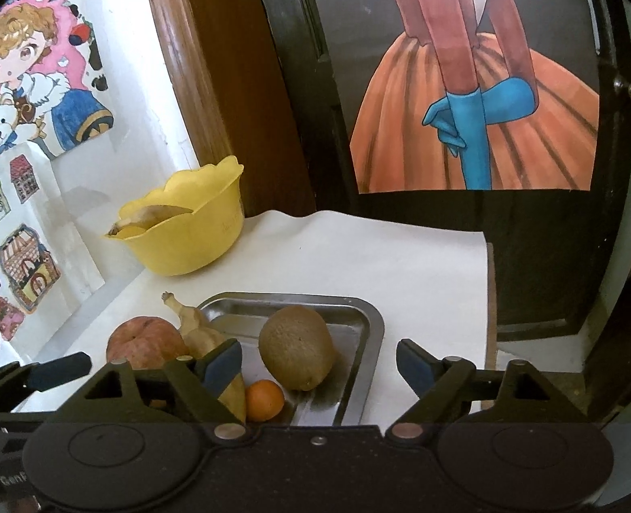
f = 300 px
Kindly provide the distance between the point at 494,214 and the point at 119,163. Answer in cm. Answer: 77.5 centimetres
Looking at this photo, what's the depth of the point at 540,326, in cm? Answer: 77.3 centimetres
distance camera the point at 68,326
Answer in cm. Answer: 32.2 centimetres
